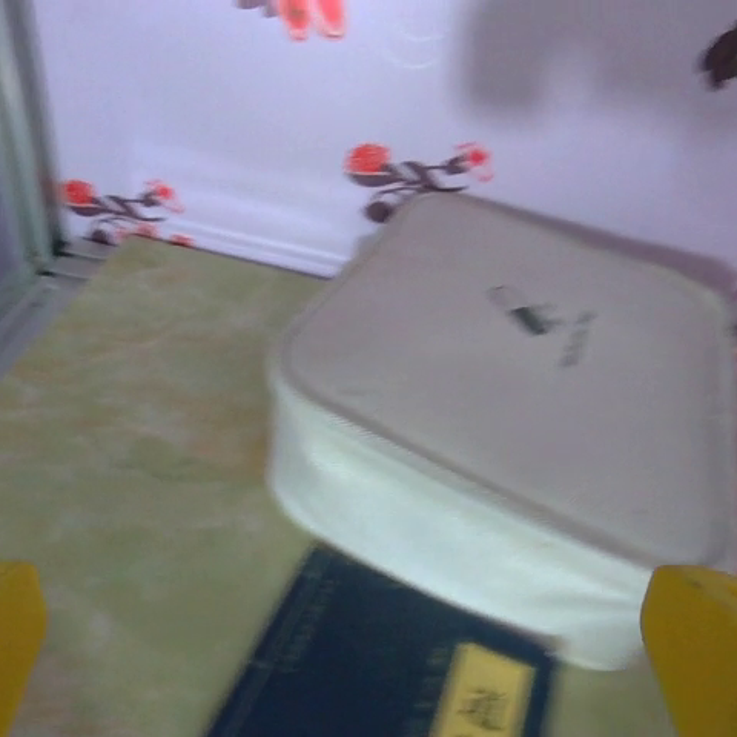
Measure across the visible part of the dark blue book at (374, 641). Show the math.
Real size ≈ 13.2 cm
Opposite edges: (260, 641), (538, 641)
Size in the image = 538 − 260 = 278 px
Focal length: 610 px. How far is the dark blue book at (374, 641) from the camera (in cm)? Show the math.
Depth = focal length × real size ÷ size in the image = 610 × 13.2 ÷ 278 = 29.0 cm
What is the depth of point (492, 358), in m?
0.308
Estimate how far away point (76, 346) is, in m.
0.404
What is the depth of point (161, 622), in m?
0.280
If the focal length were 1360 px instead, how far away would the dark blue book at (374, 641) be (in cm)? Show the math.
Depth = focal length × real size ÷ size in the image = 1360 × 13.2 ÷ 278 = 64.6 cm
